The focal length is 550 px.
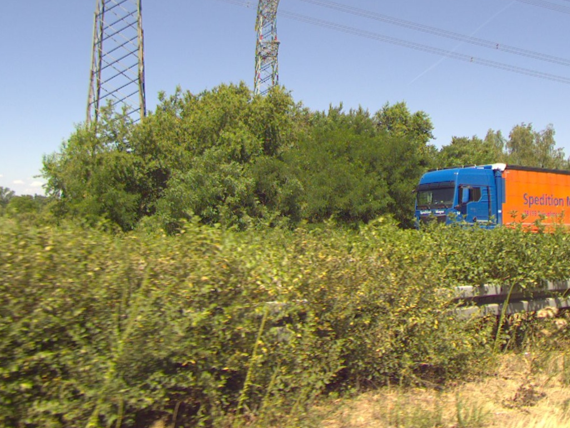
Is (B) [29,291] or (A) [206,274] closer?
(B) [29,291]

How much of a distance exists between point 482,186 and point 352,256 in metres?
19.7

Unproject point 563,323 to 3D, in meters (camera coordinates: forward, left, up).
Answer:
(5.76, -2.93, -1.11)

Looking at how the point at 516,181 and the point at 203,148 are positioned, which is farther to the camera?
the point at 203,148

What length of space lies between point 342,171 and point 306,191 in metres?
2.43

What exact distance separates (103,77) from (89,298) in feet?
153

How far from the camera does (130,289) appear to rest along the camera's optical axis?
3.60 meters

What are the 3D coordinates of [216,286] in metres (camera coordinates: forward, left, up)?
(3.61, 0.45, -0.46)

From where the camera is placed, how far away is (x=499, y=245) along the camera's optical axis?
5358 millimetres

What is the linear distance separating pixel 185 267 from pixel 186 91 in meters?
43.6

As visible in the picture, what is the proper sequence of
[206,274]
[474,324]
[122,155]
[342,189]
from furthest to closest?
1. [342,189]
2. [122,155]
3. [474,324]
4. [206,274]

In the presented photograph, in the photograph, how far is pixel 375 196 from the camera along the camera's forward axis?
34483 millimetres

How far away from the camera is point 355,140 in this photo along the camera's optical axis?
1606 inches

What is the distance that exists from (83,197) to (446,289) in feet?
77.7

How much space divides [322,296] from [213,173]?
24763 millimetres

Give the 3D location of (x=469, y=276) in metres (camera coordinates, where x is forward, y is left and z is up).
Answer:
(5.15, -1.74, -0.57)

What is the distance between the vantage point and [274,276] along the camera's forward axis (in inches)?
170

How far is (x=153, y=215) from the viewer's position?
2782 cm

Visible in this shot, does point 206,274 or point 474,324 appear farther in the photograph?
point 474,324

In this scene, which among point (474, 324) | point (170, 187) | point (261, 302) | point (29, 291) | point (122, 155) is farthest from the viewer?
point (122, 155)

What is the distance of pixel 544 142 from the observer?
56158 millimetres

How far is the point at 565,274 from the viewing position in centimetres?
581

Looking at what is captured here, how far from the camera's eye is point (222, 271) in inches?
144
